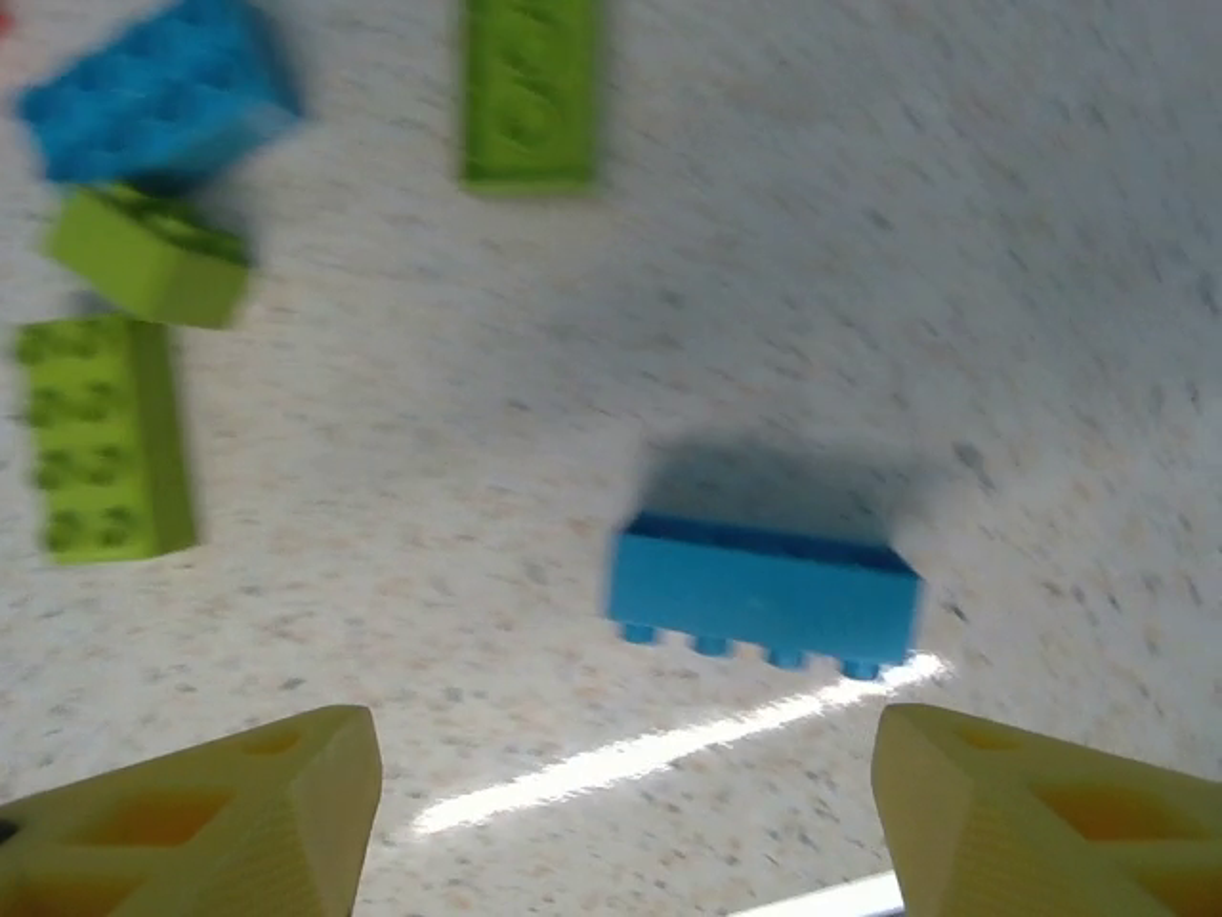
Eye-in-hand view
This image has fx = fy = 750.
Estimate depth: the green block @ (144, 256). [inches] 6.7 in.
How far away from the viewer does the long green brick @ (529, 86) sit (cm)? 17.1 cm.
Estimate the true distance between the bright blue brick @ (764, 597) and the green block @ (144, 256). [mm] 158 mm.
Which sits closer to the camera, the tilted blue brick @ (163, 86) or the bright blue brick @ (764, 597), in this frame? The bright blue brick.
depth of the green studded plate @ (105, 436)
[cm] 19.0 cm.
